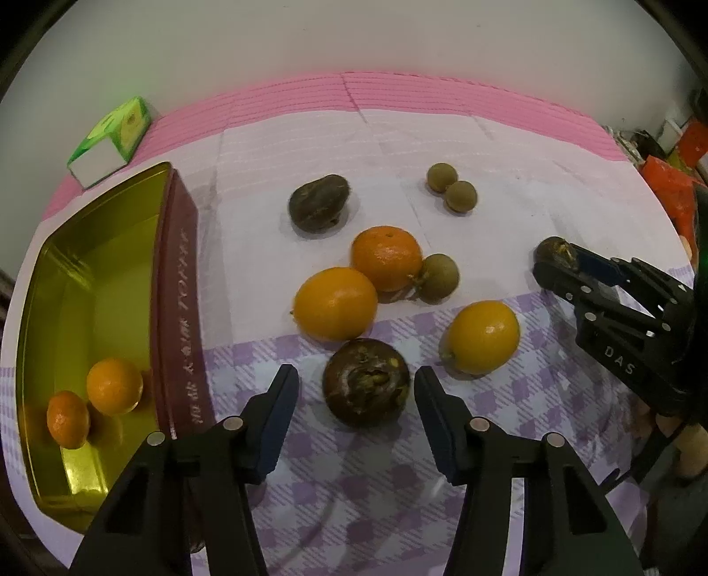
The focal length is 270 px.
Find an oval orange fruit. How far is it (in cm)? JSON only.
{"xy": [335, 305], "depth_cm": 12.0}
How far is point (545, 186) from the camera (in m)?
0.213
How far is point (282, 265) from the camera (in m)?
0.164
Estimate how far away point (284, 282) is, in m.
0.159
